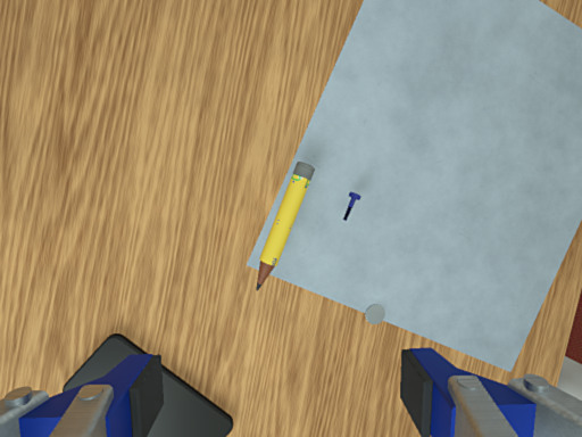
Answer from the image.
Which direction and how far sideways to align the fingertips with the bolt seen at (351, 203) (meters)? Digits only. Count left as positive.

-0.071

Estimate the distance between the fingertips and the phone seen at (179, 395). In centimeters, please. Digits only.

28.7

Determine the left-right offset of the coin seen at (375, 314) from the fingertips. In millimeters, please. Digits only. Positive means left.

-100

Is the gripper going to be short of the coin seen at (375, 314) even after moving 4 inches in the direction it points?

yes

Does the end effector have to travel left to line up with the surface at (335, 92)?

no

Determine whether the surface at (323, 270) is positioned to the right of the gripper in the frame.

yes

